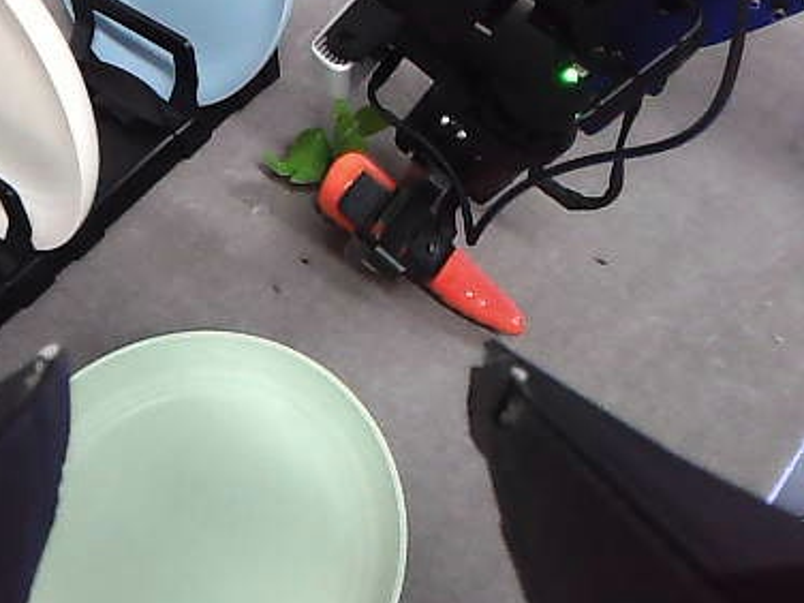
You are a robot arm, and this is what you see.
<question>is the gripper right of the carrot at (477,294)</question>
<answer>Nope.</answer>
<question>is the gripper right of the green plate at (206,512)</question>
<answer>Yep.</answer>
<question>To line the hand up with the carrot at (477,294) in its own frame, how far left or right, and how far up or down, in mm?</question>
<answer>Right: 109 millimetres / down: 168 millimetres.</answer>
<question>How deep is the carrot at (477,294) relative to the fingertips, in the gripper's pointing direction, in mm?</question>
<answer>Approx. 352 millimetres.</answer>
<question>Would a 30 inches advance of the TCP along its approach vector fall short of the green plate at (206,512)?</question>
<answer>Nope.</answer>
